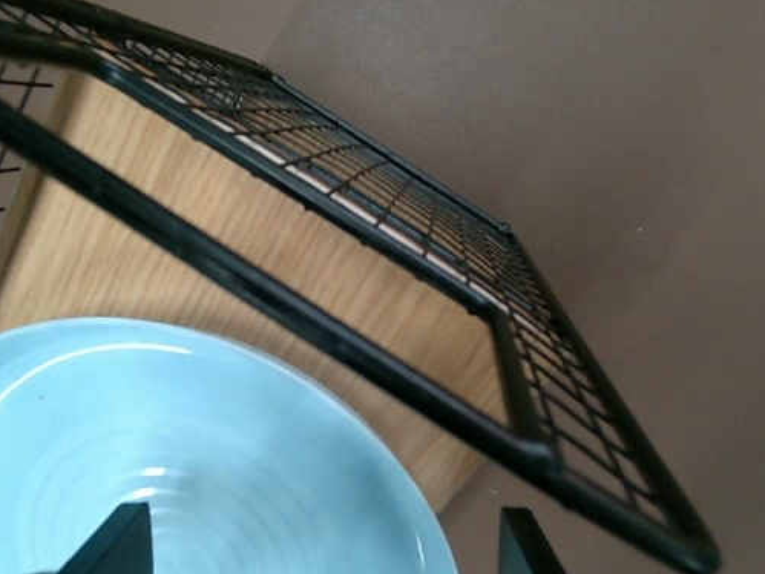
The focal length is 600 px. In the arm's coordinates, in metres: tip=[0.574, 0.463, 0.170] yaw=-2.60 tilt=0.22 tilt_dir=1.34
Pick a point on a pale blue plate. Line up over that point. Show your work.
Pale blue plate: at (302, 557)
Where the gripper would land: (336, 506)
Error right in the picture ≈ -0.011 m
Error up in the picture ≈ -0.020 m
Picture right, in the arm's axes = (cos(yaw), sin(yaw)) = (cos(-2.60), sin(-2.60)) = (-0.857, -0.516)
Picture up, in the arm's axes = (-sin(yaw), cos(yaw)) = (0.516, -0.857)
Move = error right × picture right + error up × picture up = -0.011 × (-0.857, -0.516) + (-0.020) × (0.516, -0.857) = (-0.001, 0.023) m
New position = tip + move = (0.574, 0.463) + (-0.001, 0.023) = (0.573, 0.486) m
Length of the move = √((-0.001)² + 0.023²) = 0.023 m
Lined up before moving (within 0.02 m)? 0.023 ≥ 0.02, so no
